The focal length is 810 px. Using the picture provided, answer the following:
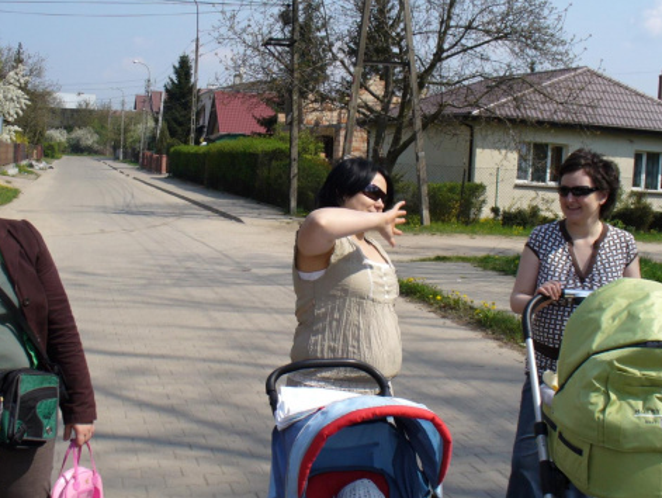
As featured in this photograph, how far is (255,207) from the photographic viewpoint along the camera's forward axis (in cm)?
2806

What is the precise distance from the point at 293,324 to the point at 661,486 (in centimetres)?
666

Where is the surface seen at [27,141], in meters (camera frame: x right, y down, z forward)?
(-24.19, -8.56, 63.00)

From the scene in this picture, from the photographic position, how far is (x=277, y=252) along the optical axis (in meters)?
16.0

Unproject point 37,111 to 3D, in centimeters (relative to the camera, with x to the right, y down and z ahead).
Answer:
(-2368, -1105, 6372)

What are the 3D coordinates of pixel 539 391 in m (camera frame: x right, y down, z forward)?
(0.78, 0.54, 3.07)

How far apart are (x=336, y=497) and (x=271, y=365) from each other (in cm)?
429

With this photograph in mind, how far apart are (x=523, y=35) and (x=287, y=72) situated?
6482mm

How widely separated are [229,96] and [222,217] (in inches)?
156

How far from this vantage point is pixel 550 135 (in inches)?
1086

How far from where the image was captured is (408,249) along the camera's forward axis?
17173 mm

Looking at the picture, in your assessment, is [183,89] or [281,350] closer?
[281,350]

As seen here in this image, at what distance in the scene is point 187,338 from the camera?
26.8ft

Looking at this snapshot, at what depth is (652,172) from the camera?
30.1 m

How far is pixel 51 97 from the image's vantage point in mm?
76075

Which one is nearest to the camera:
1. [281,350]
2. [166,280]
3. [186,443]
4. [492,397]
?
[186,443]

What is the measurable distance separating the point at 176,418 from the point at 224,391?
2.37 feet

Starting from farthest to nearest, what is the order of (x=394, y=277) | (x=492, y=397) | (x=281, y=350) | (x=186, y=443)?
(x=281, y=350), (x=492, y=397), (x=186, y=443), (x=394, y=277)

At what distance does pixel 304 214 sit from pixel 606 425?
22.7m

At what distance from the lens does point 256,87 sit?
2365 cm

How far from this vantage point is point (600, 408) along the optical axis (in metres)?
2.44

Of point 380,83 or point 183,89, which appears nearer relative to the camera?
point 380,83

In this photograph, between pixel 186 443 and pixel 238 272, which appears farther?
pixel 238 272
